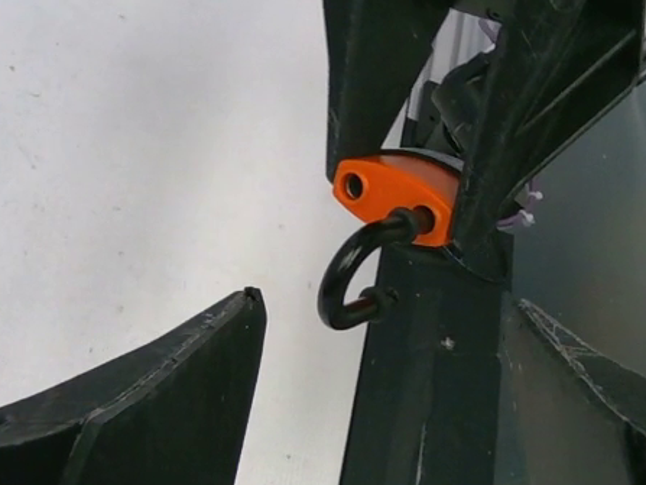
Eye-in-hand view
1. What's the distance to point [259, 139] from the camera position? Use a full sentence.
In this image, the depth of point [259, 139] is roughly 58.5 centimeters.
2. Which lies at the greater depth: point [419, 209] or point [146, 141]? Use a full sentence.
Between point [419, 209] and point [146, 141], the greater distance from the camera belongs to point [146, 141].
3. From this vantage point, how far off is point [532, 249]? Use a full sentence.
In this image, the depth of point [532, 249] is roughly 63.4 centimeters.
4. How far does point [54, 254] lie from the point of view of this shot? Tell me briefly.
Point [54, 254] appears at a camera distance of 49.4 centimeters.
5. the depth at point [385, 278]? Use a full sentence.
The distance between the camera and point [385, 278] comes out to 56.6 centimeters.
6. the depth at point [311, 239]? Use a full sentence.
Relative to the camera, point [311, 239] sits at a depth of 56.2 centimeters.
